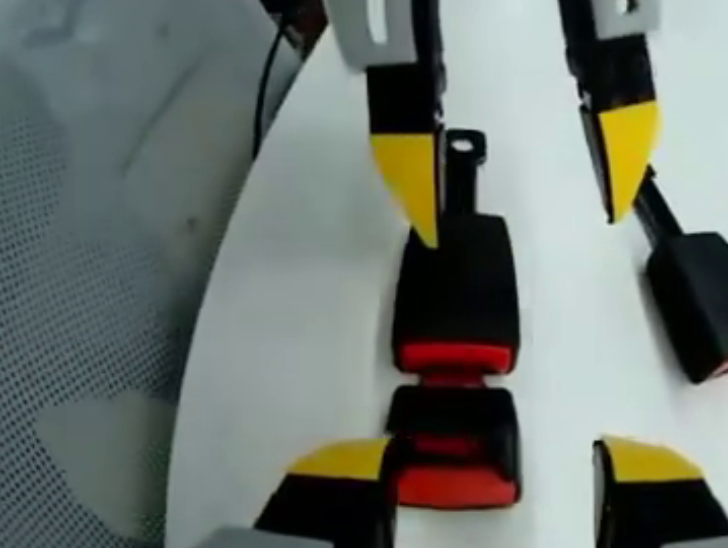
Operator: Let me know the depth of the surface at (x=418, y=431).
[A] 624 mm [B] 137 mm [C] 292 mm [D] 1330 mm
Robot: B
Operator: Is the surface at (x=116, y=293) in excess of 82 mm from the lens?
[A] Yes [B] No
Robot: A
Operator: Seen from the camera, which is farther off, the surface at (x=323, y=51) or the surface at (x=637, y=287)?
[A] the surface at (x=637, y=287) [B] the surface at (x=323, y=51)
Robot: B
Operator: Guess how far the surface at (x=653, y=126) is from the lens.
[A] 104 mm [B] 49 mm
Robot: A
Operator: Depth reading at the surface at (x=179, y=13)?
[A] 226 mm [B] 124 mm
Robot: A
